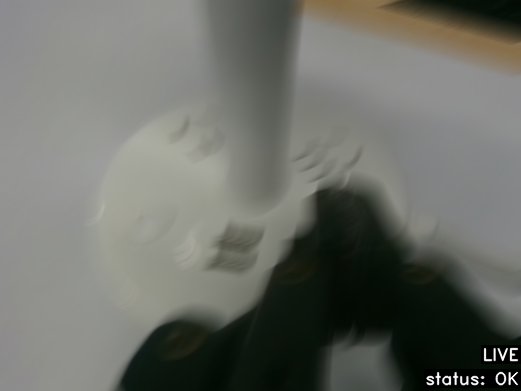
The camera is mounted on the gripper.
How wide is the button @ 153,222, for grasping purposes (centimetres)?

1.3 centimetres.

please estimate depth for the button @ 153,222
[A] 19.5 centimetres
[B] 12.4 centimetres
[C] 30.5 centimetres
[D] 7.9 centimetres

B

